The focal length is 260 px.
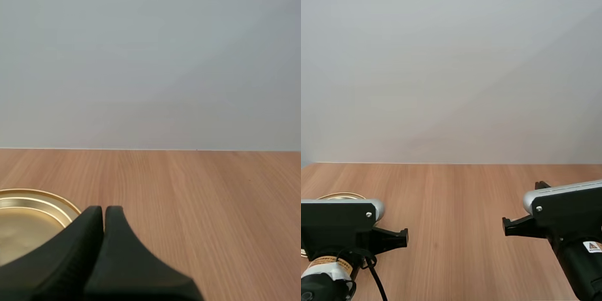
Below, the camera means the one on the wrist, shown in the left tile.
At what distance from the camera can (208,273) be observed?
263 millimetres

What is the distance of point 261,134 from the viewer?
0.504 metres

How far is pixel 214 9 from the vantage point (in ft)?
1.308

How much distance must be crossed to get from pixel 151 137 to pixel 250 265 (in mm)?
283

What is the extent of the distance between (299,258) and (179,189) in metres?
0.171

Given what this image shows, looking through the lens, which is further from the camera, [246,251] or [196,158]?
[196,158]

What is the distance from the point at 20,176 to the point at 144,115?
0.784 ft

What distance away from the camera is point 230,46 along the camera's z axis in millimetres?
426

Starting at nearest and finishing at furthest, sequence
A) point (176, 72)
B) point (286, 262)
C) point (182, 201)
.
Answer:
point (286, 262) < point (182, 201) < point (176, 72)

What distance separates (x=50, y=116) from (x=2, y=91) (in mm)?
92

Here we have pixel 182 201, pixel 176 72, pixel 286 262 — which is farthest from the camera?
pixel 176 72

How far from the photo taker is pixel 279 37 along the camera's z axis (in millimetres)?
427

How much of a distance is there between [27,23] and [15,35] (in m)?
0.028

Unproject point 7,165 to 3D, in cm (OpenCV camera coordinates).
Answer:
(-25.3, 2.7, 43.1)

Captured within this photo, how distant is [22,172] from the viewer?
414 millimetres

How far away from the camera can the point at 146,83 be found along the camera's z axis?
0.445m

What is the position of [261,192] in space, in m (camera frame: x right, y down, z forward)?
(0.168, 0.064, 0.399)

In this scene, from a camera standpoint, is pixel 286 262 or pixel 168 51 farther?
pixel 168 51

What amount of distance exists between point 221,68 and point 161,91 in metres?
0.108

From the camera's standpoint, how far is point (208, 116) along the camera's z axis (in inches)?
18.92

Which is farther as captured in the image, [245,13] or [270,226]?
[245,13]

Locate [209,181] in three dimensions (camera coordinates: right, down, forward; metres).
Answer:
(0.096, 0.051, 0.419)

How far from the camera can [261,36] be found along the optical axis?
42.4 cm
